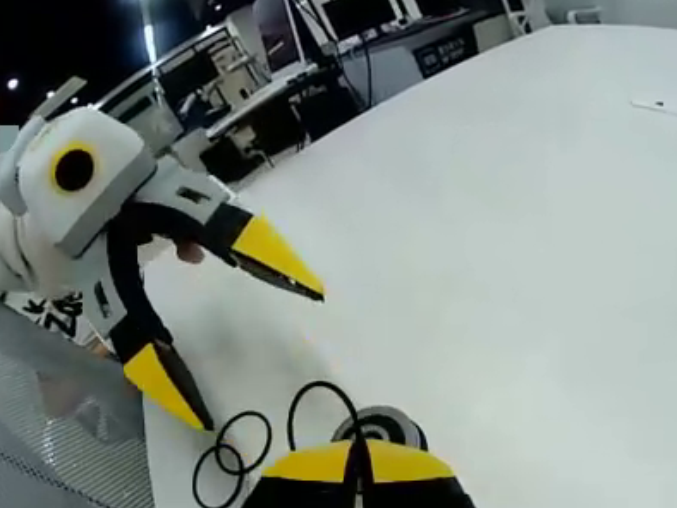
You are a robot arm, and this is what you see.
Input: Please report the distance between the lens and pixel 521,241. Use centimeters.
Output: 22.0 cm
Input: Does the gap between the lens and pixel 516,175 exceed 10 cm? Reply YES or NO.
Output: YES
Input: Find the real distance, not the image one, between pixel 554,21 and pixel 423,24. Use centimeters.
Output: 85.2 cm
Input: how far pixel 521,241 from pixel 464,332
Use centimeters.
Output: 8.0 cm
